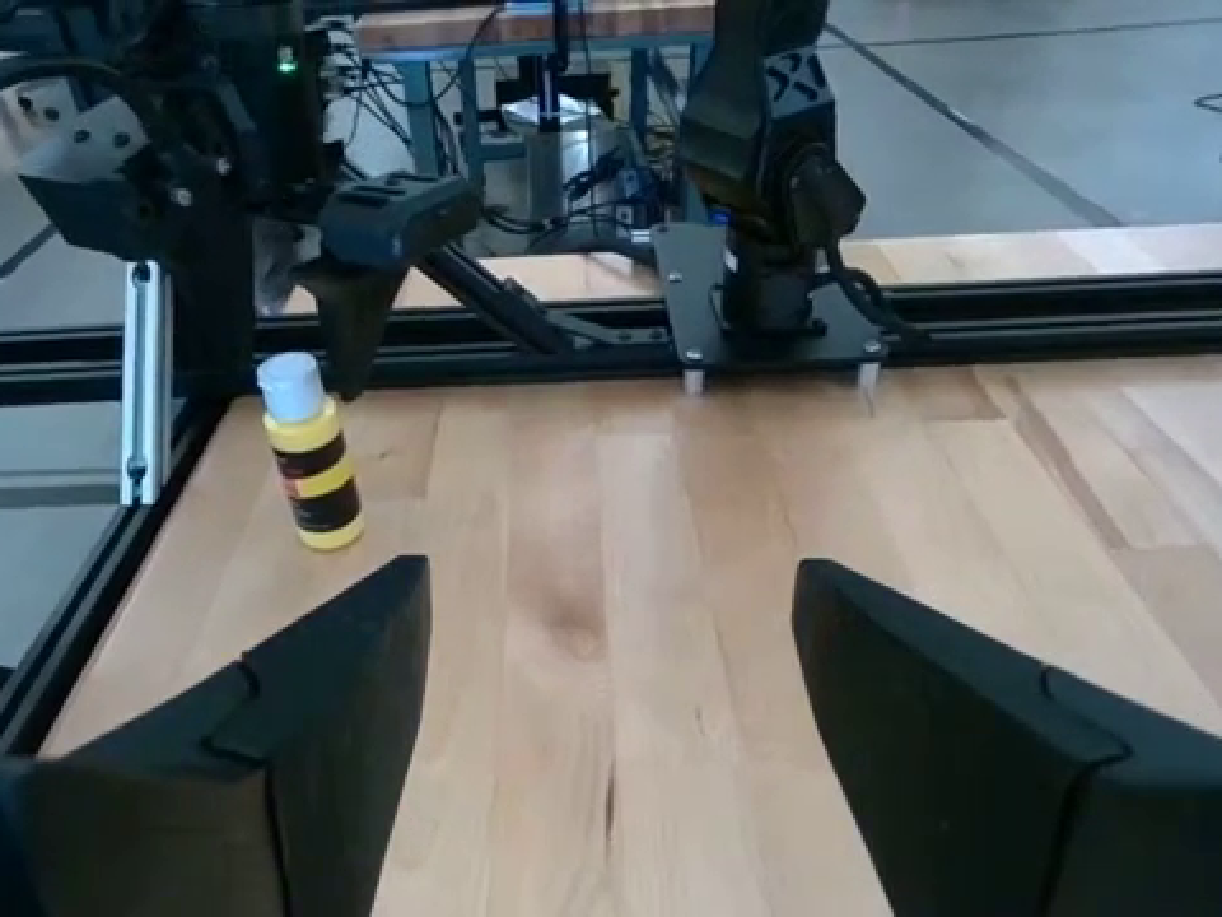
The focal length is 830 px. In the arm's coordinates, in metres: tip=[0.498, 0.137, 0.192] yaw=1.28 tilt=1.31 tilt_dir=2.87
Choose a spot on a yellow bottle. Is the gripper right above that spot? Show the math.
Yellow bottle: pixel (301, 408)
Going straight down, the gripper lands: below the picture
Offset right in the picture ~ -0.130 m
Offset up in the picture ~ 0.237 m
Picture right, in the arm's axes = (cos(yaw), sin(yaw)) = (cos(1.28), sin(1.28)) = (0.287, 0.958)
Picture up, in the arm's axes = (-sin(yaw), cos(yaw)) = (-0.958, 0.287)
Move = offset right * picture right + offset up * picture up = -0.130 * (0.287, 0.958) + 0.237 * (-0.958, 0.287) = (-0.264, -0.057) m
New position = tip + move = (0.498, 0.137) + (-0.264, -0.057) = (0.234, 0.080) m
Distance to move = sqrt((-0.264)**2 + (-0.057)**2) = 0.270 m
Lined up (within 0.02 m)? 0.270 >= 0.02, so no
